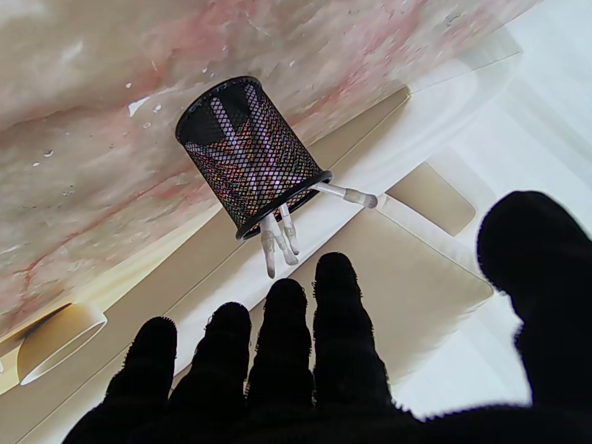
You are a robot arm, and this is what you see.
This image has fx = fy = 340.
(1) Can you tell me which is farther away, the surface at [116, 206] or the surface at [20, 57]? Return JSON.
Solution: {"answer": "surface at [116, 206]"}
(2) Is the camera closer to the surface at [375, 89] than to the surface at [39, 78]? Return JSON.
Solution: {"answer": false}
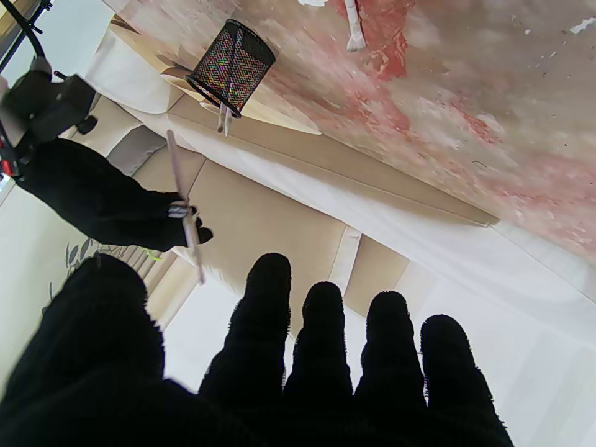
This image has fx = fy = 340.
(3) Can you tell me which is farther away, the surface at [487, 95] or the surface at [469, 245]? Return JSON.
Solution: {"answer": "surface at [469, 245]"}
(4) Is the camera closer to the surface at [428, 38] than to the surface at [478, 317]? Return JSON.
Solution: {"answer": true}
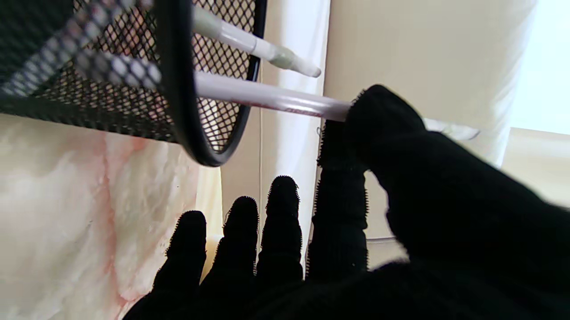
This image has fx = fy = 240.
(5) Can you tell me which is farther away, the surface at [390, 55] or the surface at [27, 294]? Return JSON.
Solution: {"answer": "surface at [390, 55]"}
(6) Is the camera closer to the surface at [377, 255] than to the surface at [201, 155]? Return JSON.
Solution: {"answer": false}
